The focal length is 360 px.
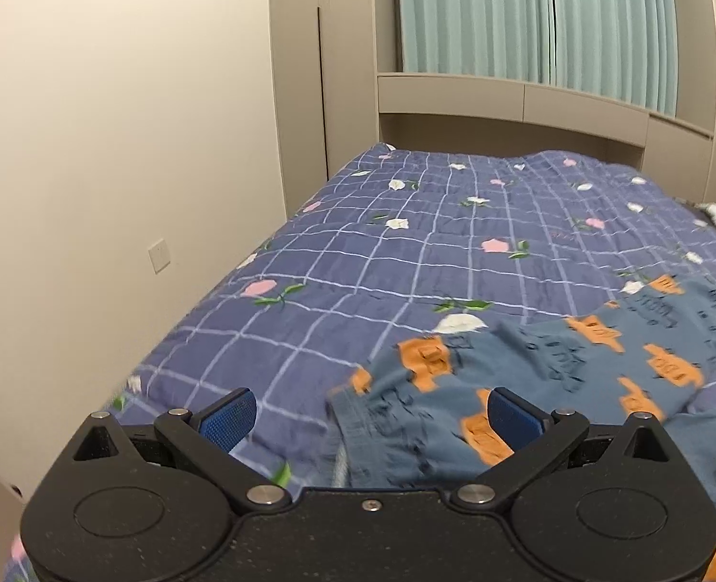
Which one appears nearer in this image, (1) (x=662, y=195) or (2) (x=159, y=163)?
(1) (x=662, y=195)

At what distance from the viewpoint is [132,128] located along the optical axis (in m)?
0.905

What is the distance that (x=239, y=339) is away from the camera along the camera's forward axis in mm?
343

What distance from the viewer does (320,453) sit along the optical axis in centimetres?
23.9

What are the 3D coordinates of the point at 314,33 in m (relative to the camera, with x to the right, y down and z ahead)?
(-0.228, -1.266, 1.425)

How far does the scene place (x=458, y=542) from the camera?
0.045 meters

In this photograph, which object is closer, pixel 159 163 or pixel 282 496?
pixel 282 496

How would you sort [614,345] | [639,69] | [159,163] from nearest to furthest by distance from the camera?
[614,345] → [159,163] → [639,69]

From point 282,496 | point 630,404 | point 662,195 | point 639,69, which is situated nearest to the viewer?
point 282,496

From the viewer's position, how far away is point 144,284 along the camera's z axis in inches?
42.03

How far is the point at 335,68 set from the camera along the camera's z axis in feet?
4.937

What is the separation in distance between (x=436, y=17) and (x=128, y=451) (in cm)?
228.2

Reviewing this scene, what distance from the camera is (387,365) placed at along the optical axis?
30.8 centimetres

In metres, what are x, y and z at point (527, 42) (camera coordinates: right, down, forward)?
(0.934, -1.429, 1.510)

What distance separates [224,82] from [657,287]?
1.607 m

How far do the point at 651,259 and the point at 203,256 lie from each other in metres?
1.427

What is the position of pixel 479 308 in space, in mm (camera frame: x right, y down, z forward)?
(134, 19, 379)

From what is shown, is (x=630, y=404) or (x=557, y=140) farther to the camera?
(x=557, y=140)

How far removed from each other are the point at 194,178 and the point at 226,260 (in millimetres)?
399

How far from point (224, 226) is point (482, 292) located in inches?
51.15

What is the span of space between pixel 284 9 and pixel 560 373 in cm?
194.8

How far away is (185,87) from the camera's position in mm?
1071

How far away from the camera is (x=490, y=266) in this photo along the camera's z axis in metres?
0.459
